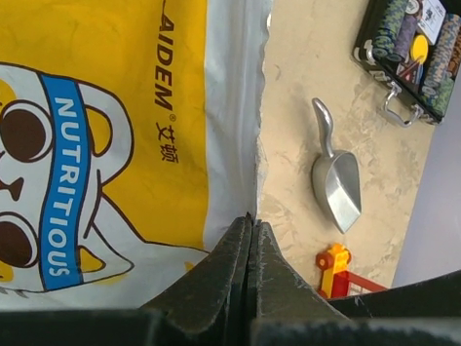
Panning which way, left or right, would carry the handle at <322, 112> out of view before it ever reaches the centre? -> left
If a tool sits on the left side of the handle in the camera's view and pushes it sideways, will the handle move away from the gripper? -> yes
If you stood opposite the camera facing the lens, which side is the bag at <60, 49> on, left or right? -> right
